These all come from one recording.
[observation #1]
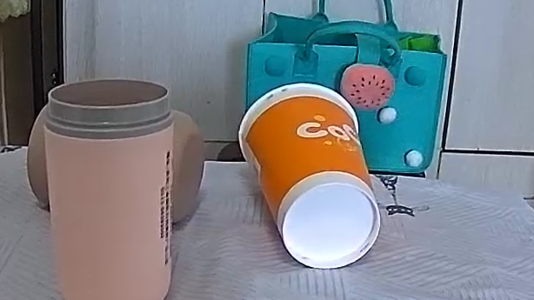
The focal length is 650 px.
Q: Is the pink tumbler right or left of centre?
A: Left.
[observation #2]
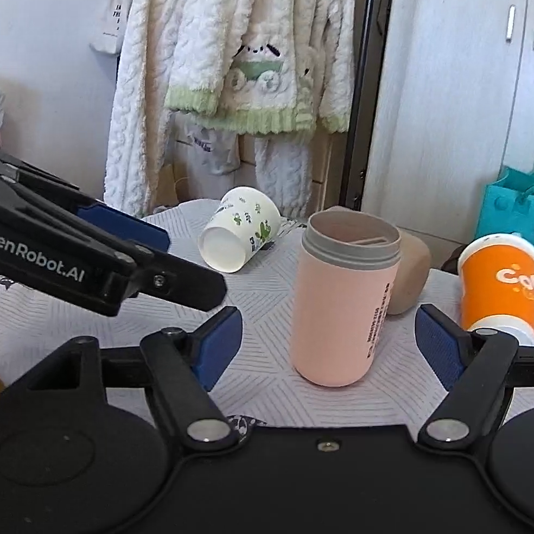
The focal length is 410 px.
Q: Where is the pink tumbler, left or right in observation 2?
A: Right.
